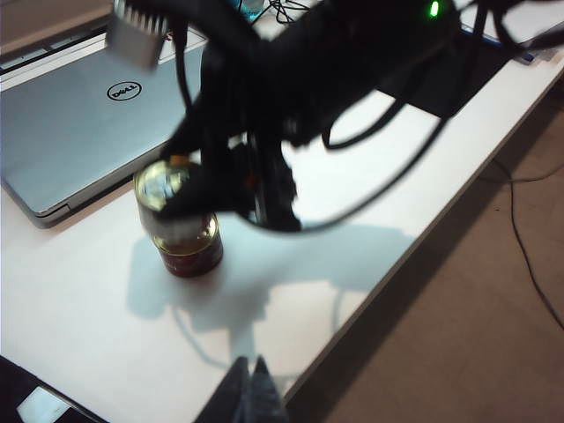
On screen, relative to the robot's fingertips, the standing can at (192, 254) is higher.
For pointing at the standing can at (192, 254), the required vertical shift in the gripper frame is down.
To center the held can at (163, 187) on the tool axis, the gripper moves 7.8cm left and 3.8cm down.
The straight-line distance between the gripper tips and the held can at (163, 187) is 20.2cm.
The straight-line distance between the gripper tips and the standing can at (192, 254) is 22.9cm.
